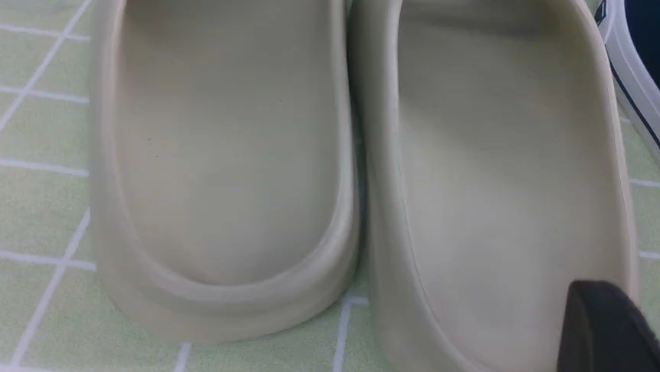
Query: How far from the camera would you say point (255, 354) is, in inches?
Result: I'd estimate 10.6 in.
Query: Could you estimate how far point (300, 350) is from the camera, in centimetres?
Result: Maybe 27.0 cm.
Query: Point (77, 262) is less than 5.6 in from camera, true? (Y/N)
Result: N
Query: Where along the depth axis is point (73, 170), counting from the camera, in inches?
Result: 12.1 in or so.
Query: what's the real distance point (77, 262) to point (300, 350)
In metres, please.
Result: Approximately 0.094 m.
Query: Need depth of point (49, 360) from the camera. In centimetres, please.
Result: The depth is 25.7 cm.
